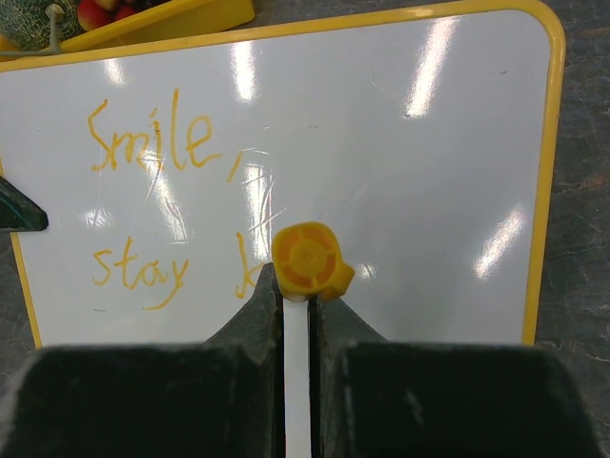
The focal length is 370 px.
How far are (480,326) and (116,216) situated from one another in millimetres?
231

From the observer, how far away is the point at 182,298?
245 millimetres

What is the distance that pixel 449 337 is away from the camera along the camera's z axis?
200mm

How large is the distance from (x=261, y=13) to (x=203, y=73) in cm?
34.8

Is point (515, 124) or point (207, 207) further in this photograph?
point (207, 207)

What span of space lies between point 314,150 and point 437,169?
64mm

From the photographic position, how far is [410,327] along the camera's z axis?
205mm

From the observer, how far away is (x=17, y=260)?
0.279 m

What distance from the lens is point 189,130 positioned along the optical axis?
217 millimetres

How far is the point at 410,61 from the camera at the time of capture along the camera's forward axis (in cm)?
17.6

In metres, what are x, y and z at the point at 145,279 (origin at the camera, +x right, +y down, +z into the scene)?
(-0.107, 0.033, 0.250)

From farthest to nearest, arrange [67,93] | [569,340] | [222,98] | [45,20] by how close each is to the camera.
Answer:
1. [45,20]
2. [569,340]
3. [67,93]
4. [222,98]

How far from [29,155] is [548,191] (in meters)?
0.316

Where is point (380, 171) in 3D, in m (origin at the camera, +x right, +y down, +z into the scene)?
(0.040, -0.030, 0.191)

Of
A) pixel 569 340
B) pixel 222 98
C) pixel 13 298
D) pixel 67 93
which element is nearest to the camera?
pixel 222 98

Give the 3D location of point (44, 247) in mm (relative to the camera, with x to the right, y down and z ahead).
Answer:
(-189, 13, 269)

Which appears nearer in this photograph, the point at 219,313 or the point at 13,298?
the point at 219,313

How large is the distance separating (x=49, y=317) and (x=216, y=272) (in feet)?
0.508

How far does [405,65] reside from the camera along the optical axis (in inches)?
6.94

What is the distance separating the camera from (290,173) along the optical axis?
20.5cm

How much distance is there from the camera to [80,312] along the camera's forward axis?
0.273 metres

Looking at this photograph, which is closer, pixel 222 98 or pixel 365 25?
pixel 365 25

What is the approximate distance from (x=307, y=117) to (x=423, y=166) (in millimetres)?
65
